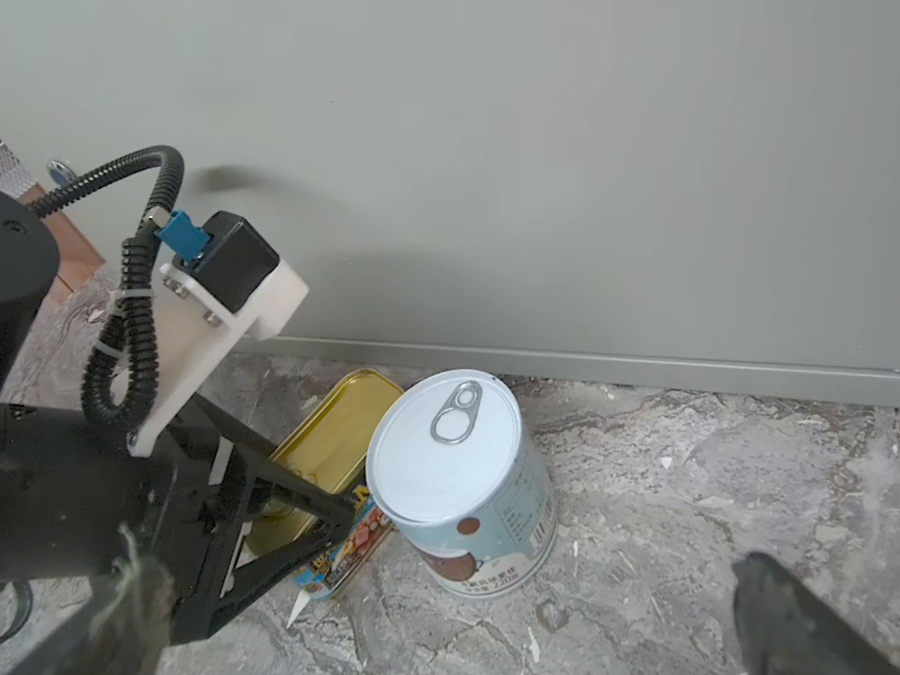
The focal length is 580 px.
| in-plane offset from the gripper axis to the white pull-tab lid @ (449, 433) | Right: 0.004 m; down: 0.100 m |
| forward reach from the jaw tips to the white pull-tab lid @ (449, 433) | 0.141 m |
